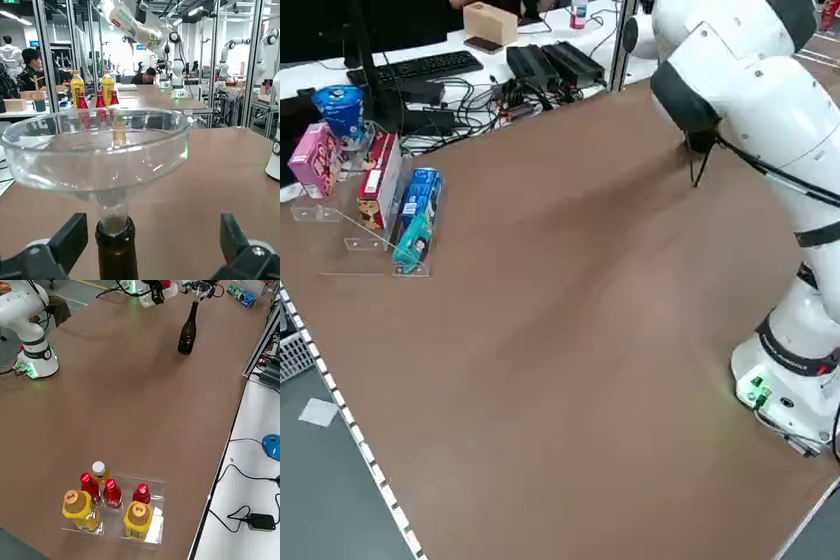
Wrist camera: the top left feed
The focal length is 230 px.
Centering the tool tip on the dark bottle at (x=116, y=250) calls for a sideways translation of 2.8 cm to the left.
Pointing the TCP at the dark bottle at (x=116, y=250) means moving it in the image down.
